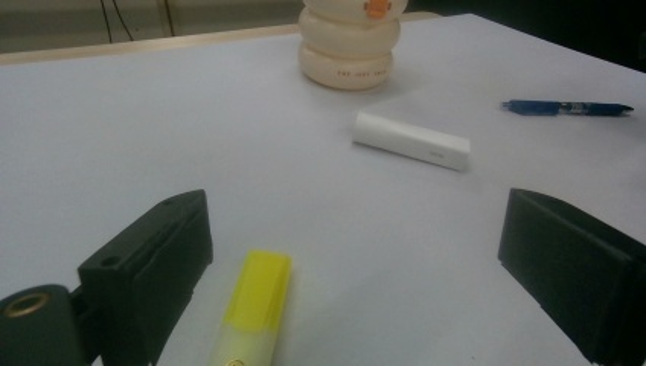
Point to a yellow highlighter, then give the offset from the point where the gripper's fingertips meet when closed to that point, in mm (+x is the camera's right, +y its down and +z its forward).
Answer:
[255,313], offset (-39, 49, 29)

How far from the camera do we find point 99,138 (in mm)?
248

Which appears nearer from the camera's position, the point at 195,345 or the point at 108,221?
the point at 195,345

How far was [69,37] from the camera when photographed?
114.8cm

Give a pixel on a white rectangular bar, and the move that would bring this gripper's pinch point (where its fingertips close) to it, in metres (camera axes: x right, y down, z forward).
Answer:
(412,141), offset (0.058, -0.040, 0.138)

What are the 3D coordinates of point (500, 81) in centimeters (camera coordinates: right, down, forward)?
(21.3, -12.3, 39.6)

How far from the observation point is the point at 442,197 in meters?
0.231

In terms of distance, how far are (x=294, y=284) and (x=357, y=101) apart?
210 millimetres

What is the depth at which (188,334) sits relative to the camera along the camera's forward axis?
0.148 metres

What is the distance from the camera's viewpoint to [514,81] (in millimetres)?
400

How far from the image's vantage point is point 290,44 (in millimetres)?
421

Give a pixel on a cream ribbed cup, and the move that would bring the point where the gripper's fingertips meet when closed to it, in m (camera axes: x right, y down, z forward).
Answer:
(349, 46), offset (0.014, -0.133, 0.190)

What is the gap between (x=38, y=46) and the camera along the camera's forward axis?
43.89 inches

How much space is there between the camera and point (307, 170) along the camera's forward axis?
0.241m

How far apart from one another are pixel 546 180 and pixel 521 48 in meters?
0.341

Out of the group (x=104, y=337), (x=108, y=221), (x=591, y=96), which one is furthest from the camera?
(x=591, y=96)

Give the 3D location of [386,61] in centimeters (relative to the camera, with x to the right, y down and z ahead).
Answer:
(6.2, -12.1, 32.8)

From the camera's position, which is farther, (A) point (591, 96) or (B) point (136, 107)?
(A) point (591, 96)

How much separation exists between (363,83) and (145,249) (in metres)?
0.299

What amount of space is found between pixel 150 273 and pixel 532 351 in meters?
0.173
